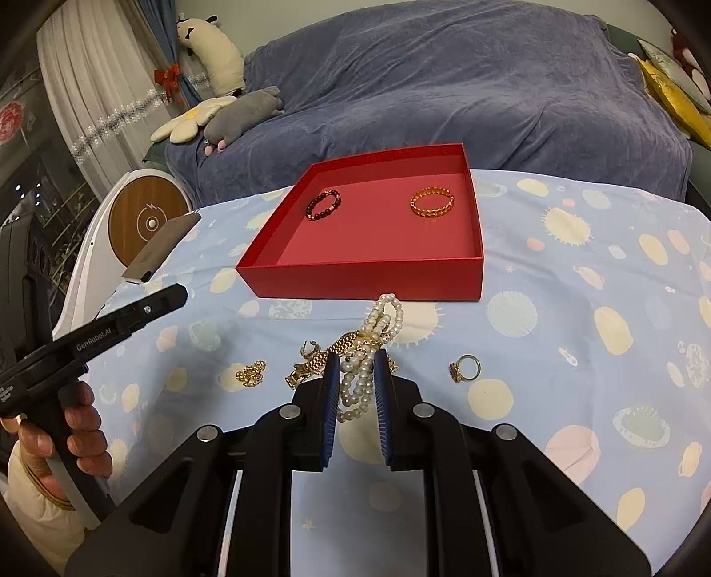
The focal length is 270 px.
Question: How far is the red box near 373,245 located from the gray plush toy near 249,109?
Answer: 117.4 centimeters

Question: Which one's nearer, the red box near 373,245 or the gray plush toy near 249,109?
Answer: the red box

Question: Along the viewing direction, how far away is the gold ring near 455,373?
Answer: 18.5 centimeters

